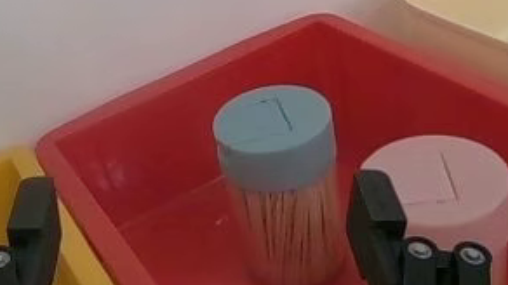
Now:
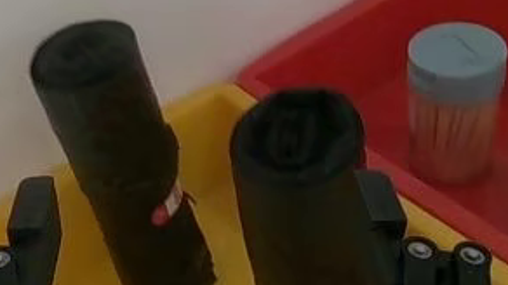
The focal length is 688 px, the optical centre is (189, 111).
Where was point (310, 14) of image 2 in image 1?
[156, 73]
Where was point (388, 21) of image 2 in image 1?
[252, 84]
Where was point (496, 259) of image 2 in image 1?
out of view
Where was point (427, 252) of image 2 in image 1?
on the gripper
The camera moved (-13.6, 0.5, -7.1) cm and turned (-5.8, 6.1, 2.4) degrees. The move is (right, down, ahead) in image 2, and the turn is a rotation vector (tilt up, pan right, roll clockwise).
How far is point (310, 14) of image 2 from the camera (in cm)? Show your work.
Match in image 1: (156, 73)
Lens distortion: small
Corrected for the turn = (156, 73) rotated by (5.8, -6.1, -2.4) degrees = (78, 5)
Disparity in x = 78 - 310 = -232 px
Pixels from centre = 78 - 189 = -111 px
Depth = (focal length * move right - pixels from centre * move ahead) / disparity = (688 * (-13.6) - (-111) * (-7.1)) / (-232) = (-9356.8 - 788.1) / (-232) = -10144.9 / (-232) = 43.7 cm
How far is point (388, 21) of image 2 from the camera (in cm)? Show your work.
Match in image 1: (252, 84)
Lens distortion: small
Corrected for the turn = (252, 84) rotated by (5.8, -6.1, -2.4) degrees = (176, 13)
Disparity in x = 176 - 388 = -212 px
Pixels from centre = 176 - 189 = -13 px
Depth = (focal length * move right - pixels from centre * move ahead) / disparity = (688 * (-13.6) - (-13) * (-7.1)) / (-212) = (-9356.8 - 92.3) / (-212) = -9449.1 / (-212) = 44.6 cm
